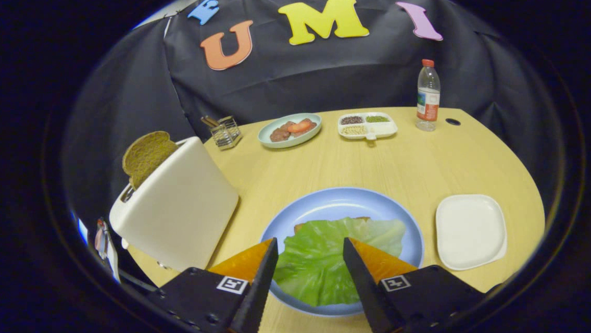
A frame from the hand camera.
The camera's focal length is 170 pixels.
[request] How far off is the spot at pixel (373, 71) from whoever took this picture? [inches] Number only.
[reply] 21.7
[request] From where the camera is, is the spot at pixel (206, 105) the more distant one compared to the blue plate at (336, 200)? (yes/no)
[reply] yes
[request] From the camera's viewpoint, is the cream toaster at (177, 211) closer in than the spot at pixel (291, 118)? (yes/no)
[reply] yes
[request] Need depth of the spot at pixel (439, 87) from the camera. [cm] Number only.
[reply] 24.9
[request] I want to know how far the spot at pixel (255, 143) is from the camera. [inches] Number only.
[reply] 21.4
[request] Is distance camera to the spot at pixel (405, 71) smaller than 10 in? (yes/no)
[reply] no
